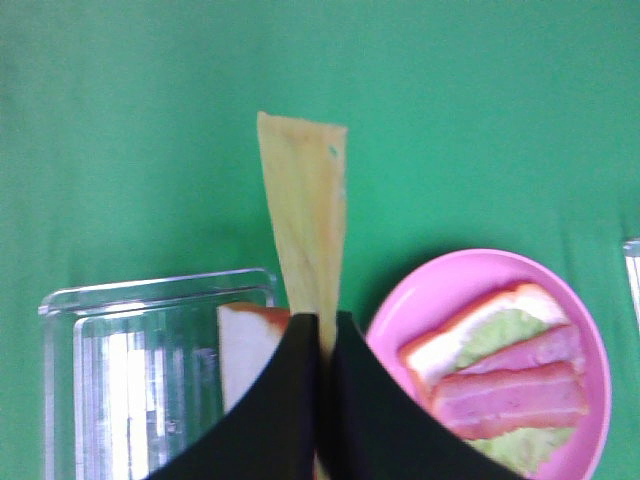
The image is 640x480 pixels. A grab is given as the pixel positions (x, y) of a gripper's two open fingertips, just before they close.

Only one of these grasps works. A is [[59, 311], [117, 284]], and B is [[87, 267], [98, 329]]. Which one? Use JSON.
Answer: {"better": "B", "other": "too_narrow"}

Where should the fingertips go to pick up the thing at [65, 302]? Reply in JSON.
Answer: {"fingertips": [[90, 270], [95, 325]]}

